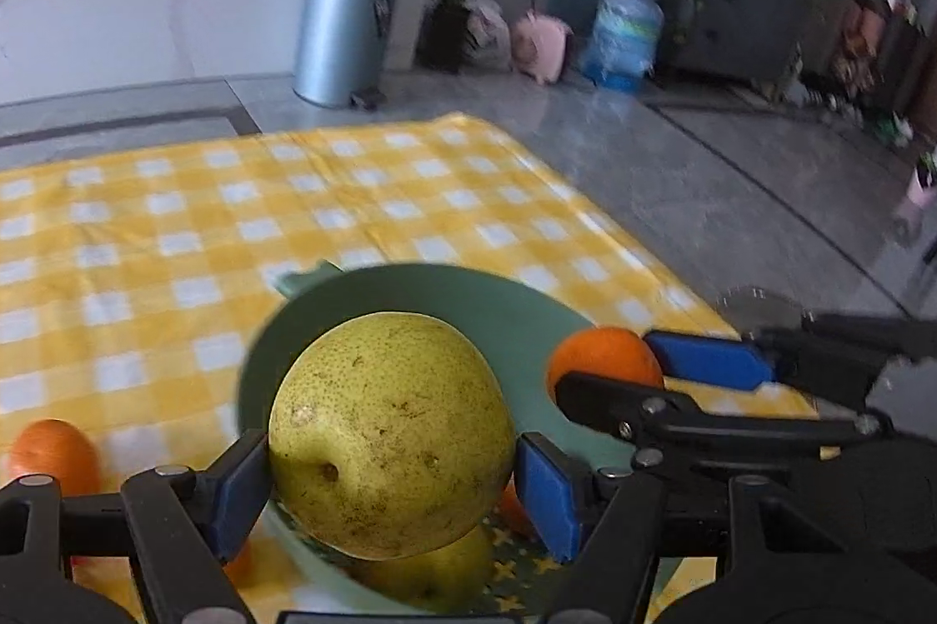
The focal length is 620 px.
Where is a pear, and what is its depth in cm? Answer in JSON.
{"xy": [393, 435], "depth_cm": 12.4}
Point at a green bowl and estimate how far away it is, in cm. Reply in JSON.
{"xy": [463, 293], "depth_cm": 33.9}
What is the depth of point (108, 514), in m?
0.09
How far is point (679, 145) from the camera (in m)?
2.01
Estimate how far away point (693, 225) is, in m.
1.56
